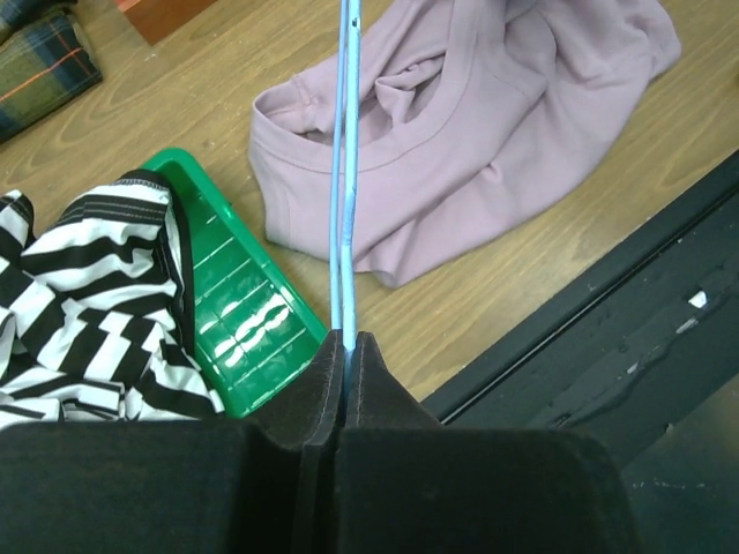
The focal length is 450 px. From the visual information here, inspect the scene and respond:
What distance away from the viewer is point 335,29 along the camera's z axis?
42.1 centimetres

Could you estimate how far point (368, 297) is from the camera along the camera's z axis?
15.94 inches

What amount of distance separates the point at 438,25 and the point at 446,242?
18.7 cm

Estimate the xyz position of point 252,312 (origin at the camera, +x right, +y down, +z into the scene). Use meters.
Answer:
(-0.107, 0.026, 0.402)

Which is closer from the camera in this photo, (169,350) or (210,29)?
(169,350)

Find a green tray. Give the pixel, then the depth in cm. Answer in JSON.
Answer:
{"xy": [260, 312], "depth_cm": 40.1}

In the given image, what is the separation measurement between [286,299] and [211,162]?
0.165 metres

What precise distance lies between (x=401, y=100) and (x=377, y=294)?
166 millimetres

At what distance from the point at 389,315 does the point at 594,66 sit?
0.290m

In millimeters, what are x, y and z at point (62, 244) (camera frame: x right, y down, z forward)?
(-239, -30, 345)

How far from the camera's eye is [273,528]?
49 millimetres

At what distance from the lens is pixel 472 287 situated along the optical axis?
15.96 inches

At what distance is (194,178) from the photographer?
0.349 metres

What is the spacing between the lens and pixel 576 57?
401 mm

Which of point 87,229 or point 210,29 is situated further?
point 210,29

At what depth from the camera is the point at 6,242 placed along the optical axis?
0.336 m

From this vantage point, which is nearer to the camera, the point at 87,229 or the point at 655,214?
the point at 87,229

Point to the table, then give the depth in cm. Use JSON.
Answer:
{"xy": [174, 127], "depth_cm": 41.6}

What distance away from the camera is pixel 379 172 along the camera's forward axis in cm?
37.7

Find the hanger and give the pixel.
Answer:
(341, 174)
